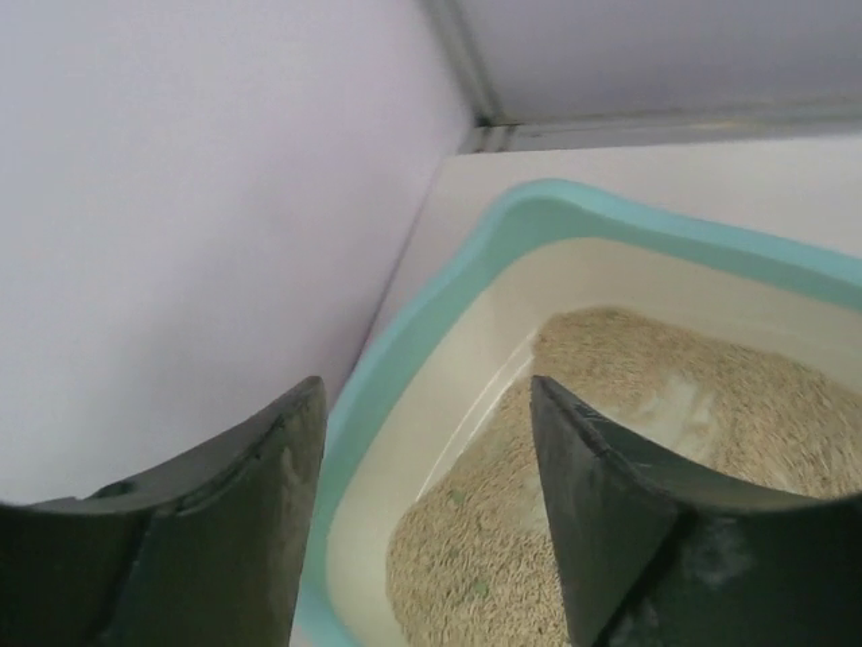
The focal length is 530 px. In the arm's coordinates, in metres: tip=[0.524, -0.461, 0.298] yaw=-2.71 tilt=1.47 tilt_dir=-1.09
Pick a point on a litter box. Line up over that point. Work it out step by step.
Litter box: at (560, 245)
Where the gripper would land: (596, 549)
Gap right in the picture ≈ 0.023 m (measured in the arm's xy plane; from this camera angle, the point appears left of the landing spot)
Gap up in the picture ≈ 0.184 m
Picture right, in the arm's axes = (cos(yaw), sin(yaw)) = (cos(-2.71), sin(-2.71)) = (-0.908, -0.418)
Picture up, in the arm's axes = (-sin(yaw), cos(yaw)) = (0.418, -0.908)
Move = gap right * picture right + gap up * picture up = 0.023 * (-0.908, -0.418) + 0.184 * (0.418, -0.908) = (0.056, -0.177) m
Target = tip + move = (0.524, -0.461) + (0.056, -0.177) = (0.580, -0.638) m
Length of the move = sqrt(0.056^2 + (-0.177)^2) = 0.186 m
Lined up before moving (within 0.02 m)? 0.186 >= 0.02, so no
